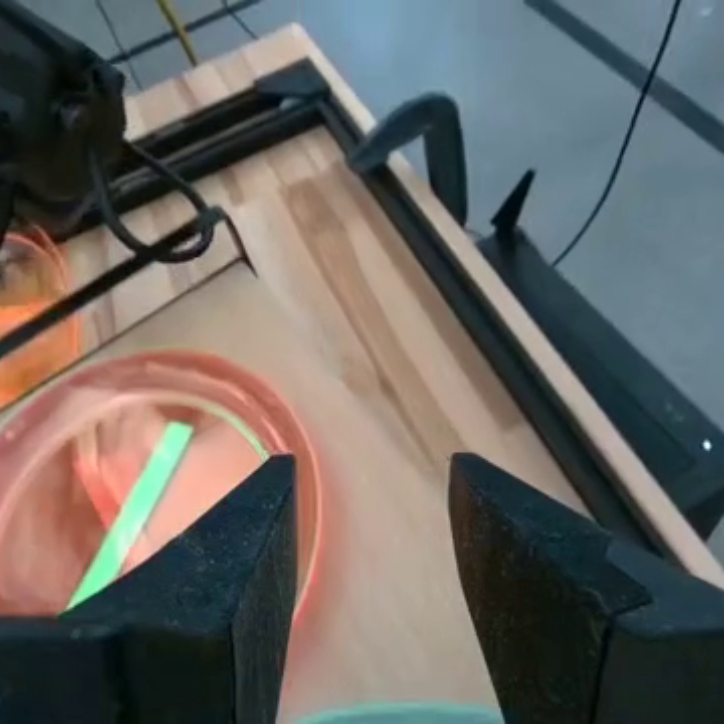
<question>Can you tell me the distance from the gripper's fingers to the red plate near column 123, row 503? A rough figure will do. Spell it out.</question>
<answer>eighteen centimetres</answer>
